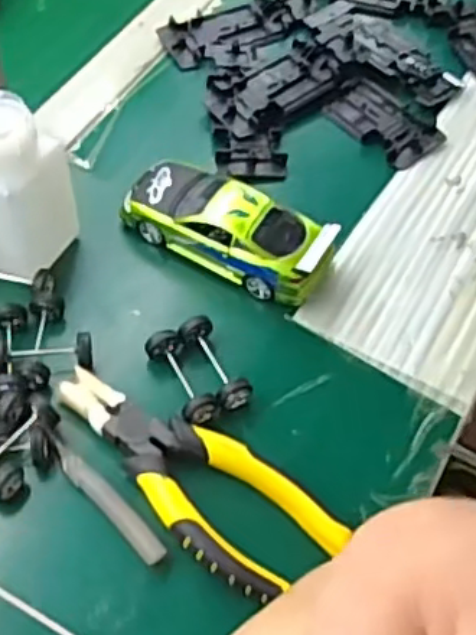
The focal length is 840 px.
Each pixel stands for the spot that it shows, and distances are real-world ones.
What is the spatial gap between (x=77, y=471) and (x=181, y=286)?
5.25 inches

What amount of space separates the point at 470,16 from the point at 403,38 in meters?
0.061

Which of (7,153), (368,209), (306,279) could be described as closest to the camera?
(7,153)

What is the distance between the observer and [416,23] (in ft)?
2.135

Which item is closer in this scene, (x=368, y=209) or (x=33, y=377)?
(x=33, y=377)

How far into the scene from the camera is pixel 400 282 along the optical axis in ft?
1.674

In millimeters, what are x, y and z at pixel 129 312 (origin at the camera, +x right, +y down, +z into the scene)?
(-64, -3, 493)

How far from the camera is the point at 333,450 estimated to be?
1.487ft

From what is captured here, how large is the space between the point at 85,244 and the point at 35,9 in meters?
0.284

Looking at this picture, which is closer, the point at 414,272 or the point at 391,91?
the point at 414,272

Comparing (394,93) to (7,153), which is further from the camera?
(394,93)

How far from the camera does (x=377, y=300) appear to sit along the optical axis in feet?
1.644

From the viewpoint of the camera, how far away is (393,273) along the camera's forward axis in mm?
513

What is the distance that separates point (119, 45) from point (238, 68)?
0.309 feet

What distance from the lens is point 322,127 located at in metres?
0.581

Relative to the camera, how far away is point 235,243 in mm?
485

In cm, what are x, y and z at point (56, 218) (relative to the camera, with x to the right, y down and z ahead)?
(-10.3, -5.6, 47.6)

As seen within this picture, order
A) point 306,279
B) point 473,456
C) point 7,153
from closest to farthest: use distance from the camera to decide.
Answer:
point 7,153 → point 306,279 → point 473,456

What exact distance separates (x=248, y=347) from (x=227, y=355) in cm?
1.4

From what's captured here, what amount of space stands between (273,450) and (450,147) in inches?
10.16

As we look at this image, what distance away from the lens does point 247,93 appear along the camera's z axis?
1.903 feet

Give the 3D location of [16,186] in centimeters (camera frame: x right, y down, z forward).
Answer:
(-11.6, -6.8, 43.4)

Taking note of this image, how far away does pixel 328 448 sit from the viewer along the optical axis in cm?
45.4
